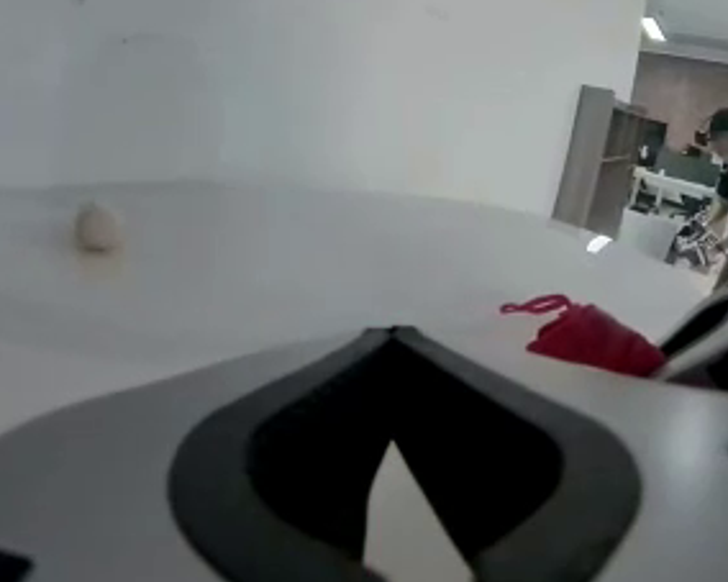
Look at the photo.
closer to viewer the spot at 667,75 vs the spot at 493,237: spot at 493,237
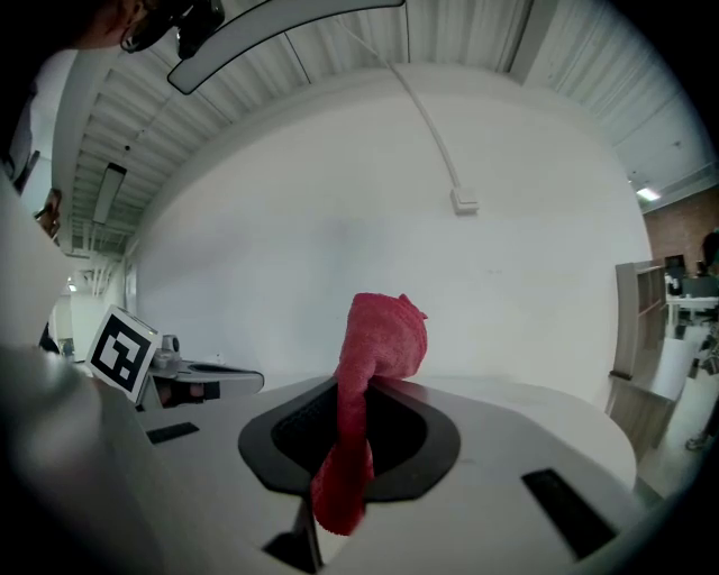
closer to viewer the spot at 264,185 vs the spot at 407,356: spot at 407,356
